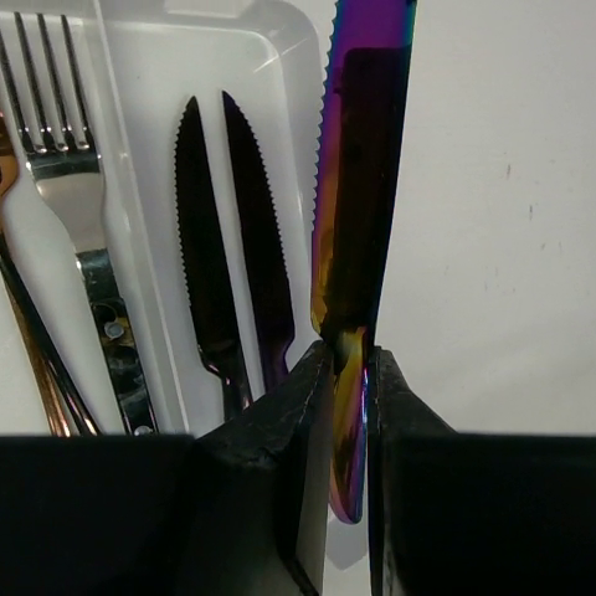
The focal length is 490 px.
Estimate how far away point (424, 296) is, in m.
0.298
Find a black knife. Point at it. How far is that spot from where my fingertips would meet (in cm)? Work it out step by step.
Where the fingertips would meet: pixel (352, 357), depth ~ 14.9 cm
Black knife: pixel (214, 316), depth ~ 21.9 cm
Ahead = object depth - fingertip depth = 21.9 - 14.9 = 7.0 cm
Right of the fingertips ~ -6.5 cm
Down from the fingertips ~ -1.1 cm
Distance = sqrt(ahead**2 + right**2 + down**2) = sqrt(7.0**2 + (-6.5)**2 + (-1.1)**2) = 9.6 cm
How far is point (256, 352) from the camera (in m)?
0.236
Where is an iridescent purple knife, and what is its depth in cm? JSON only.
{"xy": [370, 42], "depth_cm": 9.9}
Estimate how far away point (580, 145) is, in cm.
36.4
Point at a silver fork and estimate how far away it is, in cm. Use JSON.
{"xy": [65, 168], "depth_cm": 18.0}
